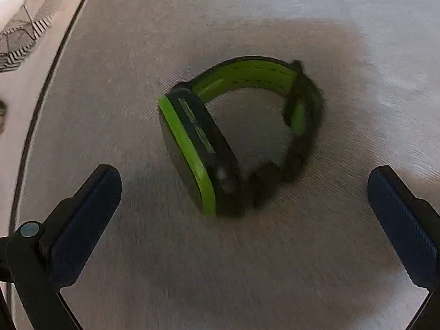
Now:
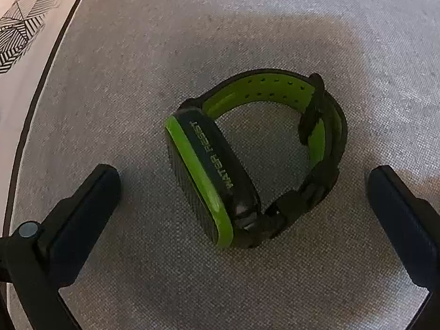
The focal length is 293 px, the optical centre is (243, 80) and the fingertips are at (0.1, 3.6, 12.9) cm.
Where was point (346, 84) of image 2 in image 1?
[330, 73]
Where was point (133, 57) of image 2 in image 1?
[134, 52]
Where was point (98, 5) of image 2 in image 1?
[100, 7]
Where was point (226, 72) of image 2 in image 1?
[217, 62]
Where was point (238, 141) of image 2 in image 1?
[226, 122]
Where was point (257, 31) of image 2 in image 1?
[247, 27]
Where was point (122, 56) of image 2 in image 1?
[124, 52]
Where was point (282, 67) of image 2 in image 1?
[267, 55]
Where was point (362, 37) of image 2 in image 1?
[345, 29]
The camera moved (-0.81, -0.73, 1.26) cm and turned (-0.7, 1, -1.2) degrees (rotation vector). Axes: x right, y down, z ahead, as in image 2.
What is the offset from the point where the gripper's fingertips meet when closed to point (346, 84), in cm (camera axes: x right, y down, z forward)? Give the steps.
In image 1: (330, 73)
Lens distortion: too large to triangulate
Depth ~ 13.8 cm
Right of the camera ~ 5.1 cm
Down from the camera ~ 0.2 cm
From the fingertips = (right, down, depth) - fingertips = (5.1, 0.2, 13.8) - (0.1, 3.6, 12.9) = (5.0, -3.4, 0.9) cm
Between the fingers? no
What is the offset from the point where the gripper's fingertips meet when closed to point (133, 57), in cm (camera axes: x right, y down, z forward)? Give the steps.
In image 1: (134, 52)
Lens distortion: small
With the camera's turn undone = (134, 52) rotated by (0.7, -1, 1.2) degrees = (129, 46)
Shift in y = 46 - 57 = -11 px
Pixels from centre = 46 - 80 = -34 px
Depth = (focal length * move down - pixels from centre * move ahead) / shift = (293 * (-0.73) - (-34) * 1.26) / (-11) = (-213.89 - (-42.84)) / (-11) = -171.05 / (-11) = 15.6 cm
Right of the camera ~ -6.1 cm
Down from the camera ~ -1.3 cm
From the fingertips = (right, down, depth) - fingertips = (-6.1, -1.3, 15.6) - (0.1, 3.6, 12.9) = (-6.2, -4.9, 2.7) cm
Between the fingers? no
